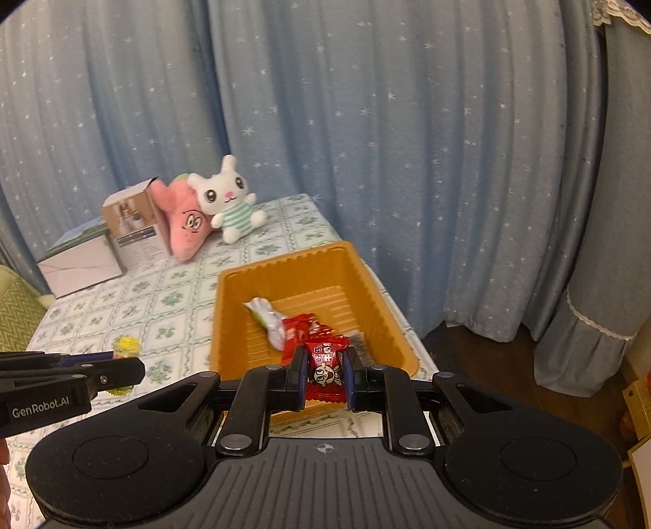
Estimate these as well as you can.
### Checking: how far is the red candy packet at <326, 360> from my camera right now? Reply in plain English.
The red candy packet at <326, 360> has a depth from the camera of 135 mm.

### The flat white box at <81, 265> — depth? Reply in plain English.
The range from the camera to the flat white box at <81, 265> is 598 mm.

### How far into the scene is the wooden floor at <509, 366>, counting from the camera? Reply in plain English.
The scene depth at the wooden floor at <509, 366> is 1103 mm.

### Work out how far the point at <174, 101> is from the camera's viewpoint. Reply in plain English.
In camera coordinates, the point at <174, 101> has a depth of 649 mm.

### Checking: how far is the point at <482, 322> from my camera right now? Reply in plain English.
The picture puts the point at <482, 322> at a depth of 1199 mm.

